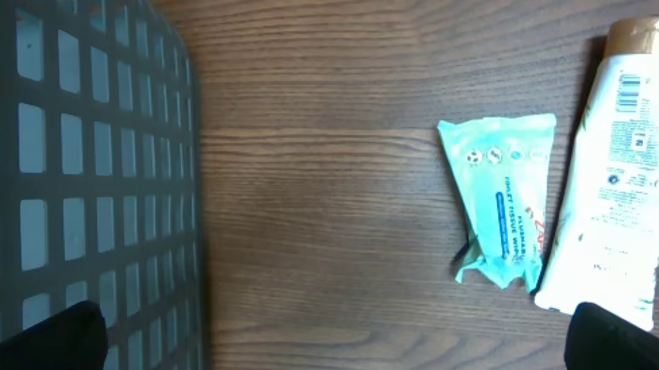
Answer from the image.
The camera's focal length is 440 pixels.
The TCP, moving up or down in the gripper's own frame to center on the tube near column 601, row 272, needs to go 12.6 centimetres down.
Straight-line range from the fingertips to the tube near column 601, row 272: 28.8 centimetres.
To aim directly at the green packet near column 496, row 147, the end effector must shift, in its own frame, down.
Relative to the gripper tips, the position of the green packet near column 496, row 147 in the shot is higher.
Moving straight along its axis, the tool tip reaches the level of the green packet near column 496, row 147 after 22.0 centimetres.
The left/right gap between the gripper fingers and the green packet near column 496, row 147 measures 12.1 centimetres to the right.
